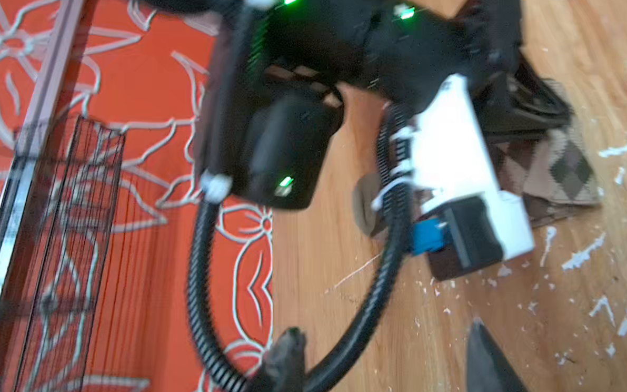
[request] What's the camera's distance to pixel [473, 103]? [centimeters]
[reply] 18.3 cm.
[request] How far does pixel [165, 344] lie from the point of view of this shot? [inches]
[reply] 26.4 in.
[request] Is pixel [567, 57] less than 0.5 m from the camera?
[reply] Yes.
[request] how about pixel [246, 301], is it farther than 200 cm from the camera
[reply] No.
